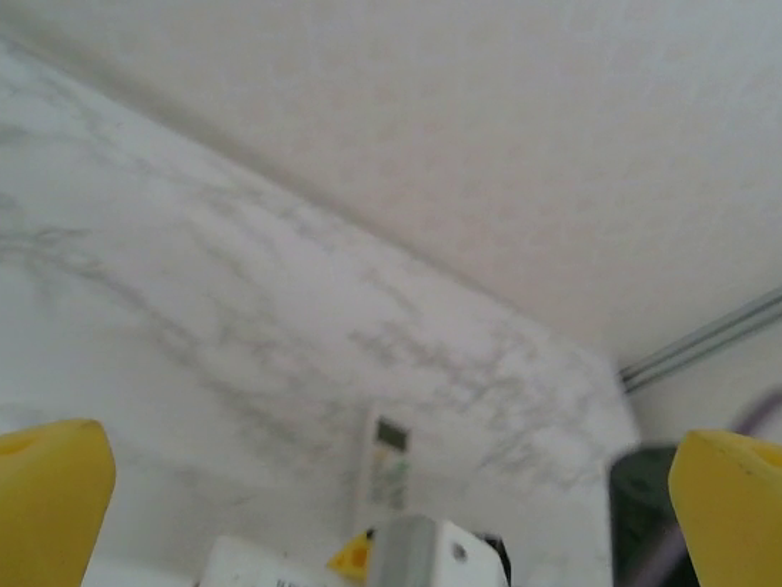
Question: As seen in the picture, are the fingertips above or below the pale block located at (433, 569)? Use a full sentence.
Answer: The fingertips appear above the pale block located at (433, 569) in the picture.

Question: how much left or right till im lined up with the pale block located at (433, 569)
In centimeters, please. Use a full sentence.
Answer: The left/right gap between the gripper fingers and the pale block located at (433, 569) measures 1.5 centimeters to the right.

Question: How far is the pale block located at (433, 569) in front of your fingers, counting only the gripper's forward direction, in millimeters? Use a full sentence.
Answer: To be level with the pale block located at (433, 569), the gripper must still advance 61 millimeters.

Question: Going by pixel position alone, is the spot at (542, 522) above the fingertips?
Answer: No.

